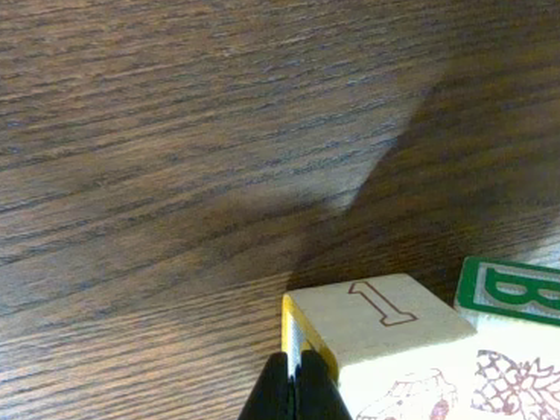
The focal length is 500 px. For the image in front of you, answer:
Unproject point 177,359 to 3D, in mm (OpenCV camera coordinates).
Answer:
(-22, 33, 110)

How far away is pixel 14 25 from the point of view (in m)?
0.083

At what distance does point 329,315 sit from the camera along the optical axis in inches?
3.86

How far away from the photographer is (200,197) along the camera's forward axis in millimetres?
100

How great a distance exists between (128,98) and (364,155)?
50 millimetres

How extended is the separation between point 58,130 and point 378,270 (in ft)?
0.245

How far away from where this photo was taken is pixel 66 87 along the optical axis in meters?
0.088

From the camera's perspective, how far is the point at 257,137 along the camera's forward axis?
10.0 centimetres

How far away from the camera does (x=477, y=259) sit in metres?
0.118

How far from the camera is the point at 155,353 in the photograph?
108mm

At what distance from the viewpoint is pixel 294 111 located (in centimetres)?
10.0

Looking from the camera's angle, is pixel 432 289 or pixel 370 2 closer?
pixel 370 2

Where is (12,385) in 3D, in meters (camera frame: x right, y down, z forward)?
(-0.053, 0.035, 0.101)

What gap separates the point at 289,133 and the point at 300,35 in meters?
0.019

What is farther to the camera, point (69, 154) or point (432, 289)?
point (432, 289)

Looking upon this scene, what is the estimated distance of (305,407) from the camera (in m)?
0.073

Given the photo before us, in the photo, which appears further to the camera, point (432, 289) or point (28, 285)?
point (432, 289)

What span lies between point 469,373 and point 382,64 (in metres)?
0.064

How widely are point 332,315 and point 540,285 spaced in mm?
48

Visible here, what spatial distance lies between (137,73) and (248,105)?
2.1 cm

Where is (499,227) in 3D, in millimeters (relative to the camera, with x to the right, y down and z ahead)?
(57, 4, 125)
